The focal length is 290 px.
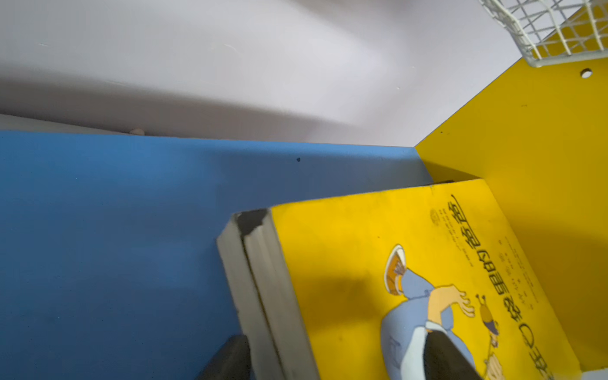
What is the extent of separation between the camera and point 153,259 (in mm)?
111

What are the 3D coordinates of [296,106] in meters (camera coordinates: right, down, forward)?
(-0.006, -0.091, 0.342)

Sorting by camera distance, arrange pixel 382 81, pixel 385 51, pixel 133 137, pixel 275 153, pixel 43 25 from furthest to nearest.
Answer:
pixel 382 81 → pixel 385 51 → pixel 43 25 → pixel 275 153 → pixel 133 137

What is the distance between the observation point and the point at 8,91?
0.839 feet

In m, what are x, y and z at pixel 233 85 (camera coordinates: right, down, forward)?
(-0.068, -0.097, 0.298)

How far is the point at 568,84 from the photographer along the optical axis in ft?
0.581

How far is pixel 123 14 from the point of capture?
0.226 m

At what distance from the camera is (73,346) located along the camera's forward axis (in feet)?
0.297

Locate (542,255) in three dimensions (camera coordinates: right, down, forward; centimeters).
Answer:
(17.4, 4.4, 19.8)

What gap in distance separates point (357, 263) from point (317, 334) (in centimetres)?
3.0

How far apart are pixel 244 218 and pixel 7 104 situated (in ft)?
0.924

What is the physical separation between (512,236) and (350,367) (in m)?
0.185

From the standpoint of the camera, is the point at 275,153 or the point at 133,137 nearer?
the point at 133,137

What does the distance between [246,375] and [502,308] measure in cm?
14.5

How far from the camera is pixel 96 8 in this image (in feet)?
0.718

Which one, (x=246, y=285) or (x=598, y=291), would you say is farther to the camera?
(x=598, y=291)

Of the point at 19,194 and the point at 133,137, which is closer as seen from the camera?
the point at 19,194

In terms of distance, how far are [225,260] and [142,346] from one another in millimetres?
35

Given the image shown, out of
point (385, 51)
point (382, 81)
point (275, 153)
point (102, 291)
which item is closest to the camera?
point (102, 291)

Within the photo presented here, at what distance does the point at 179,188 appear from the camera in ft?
0.424

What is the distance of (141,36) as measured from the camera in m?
0.242

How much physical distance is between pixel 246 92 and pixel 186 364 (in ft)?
0.836

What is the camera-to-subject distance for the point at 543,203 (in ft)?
0.635
